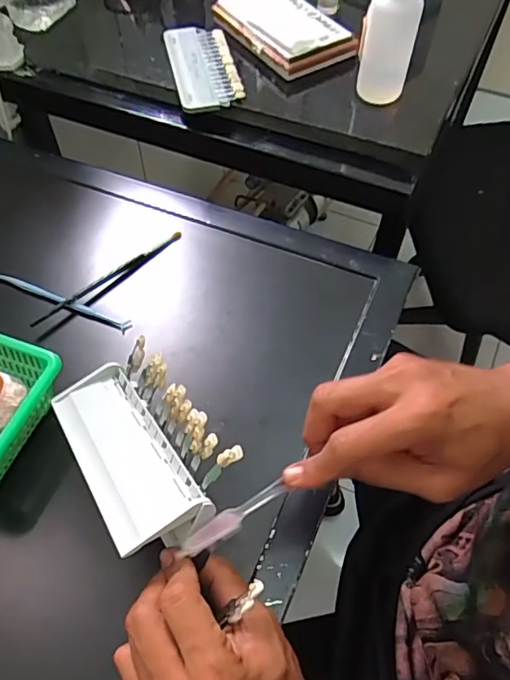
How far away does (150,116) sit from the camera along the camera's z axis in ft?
2.067

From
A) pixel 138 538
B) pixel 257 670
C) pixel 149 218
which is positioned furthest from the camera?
pixel 149 218

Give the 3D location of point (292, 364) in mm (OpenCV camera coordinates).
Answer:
(34, 25, 489)

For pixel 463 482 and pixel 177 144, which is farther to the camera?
pixel 177 144

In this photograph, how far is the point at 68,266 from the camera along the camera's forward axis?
0.594 metres

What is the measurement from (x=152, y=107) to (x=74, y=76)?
0.372 feet

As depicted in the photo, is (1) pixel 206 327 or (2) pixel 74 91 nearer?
(1) pixel 206 327

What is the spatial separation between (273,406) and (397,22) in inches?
14.90

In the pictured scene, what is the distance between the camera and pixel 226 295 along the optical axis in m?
0.531

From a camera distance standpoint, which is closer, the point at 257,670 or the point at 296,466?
the point at 257,670

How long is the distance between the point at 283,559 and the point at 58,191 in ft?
1.570

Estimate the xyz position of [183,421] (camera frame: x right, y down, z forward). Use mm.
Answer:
(-48, 55, 342)

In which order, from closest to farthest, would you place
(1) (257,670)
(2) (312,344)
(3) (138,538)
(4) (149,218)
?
(1) (257,670), (3) (138,538), (2) (312,344), (4) (149,218)

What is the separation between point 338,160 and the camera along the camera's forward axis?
59.2 cm

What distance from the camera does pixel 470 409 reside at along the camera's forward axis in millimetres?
298

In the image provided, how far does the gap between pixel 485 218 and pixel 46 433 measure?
0.928 m

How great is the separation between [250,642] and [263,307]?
1.052ft

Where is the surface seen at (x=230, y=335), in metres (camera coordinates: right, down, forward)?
(-0.024, -0.001, 0.506)

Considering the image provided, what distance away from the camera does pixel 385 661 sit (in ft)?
1.457

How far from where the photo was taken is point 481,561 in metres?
0.365

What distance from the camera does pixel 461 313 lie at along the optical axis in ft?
3.758

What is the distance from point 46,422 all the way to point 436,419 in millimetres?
315

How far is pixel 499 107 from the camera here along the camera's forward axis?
2108mm
